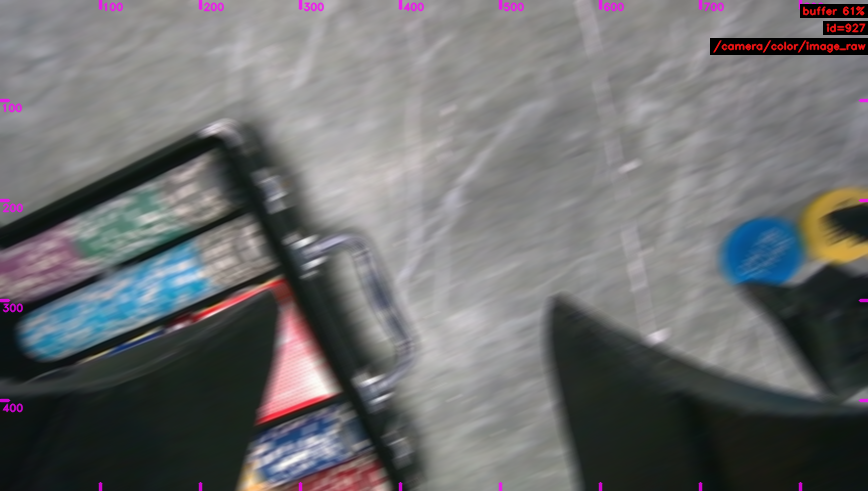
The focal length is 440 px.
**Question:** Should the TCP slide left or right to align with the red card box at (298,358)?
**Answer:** left

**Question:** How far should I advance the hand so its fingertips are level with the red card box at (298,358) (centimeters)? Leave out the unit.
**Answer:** 5.1

